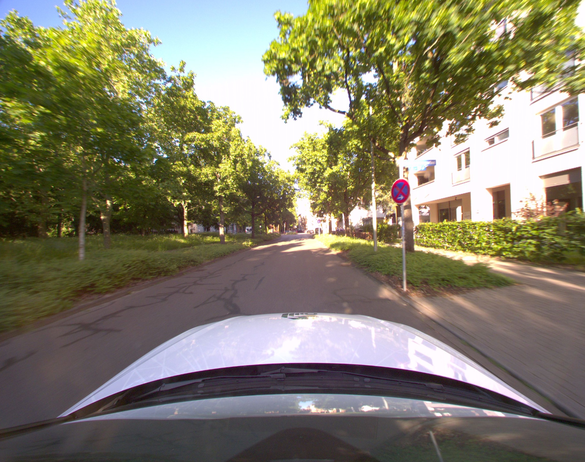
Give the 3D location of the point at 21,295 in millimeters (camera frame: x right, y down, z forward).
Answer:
(-5458, 1283, 4341)

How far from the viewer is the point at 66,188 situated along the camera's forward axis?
5927 mm

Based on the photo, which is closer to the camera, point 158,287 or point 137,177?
point 158,287

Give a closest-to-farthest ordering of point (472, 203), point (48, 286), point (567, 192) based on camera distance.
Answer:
1. point (48, 286)
2. point (567, 192)
3. point (472, 203)

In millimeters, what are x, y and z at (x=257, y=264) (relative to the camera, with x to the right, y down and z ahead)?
(-1840, 1629, 10388)

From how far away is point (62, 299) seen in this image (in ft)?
15.2

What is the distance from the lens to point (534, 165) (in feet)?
35.8

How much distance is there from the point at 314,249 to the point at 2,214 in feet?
51.3

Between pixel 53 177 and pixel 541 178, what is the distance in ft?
62.7

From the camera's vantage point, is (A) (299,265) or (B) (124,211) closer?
(A) (299,265)

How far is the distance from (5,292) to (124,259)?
2292 mm

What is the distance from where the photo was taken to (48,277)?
17.5ft

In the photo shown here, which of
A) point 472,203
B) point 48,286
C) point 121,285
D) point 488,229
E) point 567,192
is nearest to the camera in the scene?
point 48,286

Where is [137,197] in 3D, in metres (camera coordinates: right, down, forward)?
(-5.54, -1.10, 7.64)

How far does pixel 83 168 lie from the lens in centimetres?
642

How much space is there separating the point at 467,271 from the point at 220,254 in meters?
11.8

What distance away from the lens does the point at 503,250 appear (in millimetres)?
8369

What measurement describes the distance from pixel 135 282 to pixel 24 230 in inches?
1019

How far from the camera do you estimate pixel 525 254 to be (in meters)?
7.58

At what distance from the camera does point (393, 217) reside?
1411 inches

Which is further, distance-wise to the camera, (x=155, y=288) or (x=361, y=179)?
(x=361, y=179)

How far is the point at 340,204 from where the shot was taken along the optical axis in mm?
17769

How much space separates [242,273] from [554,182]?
577 inches
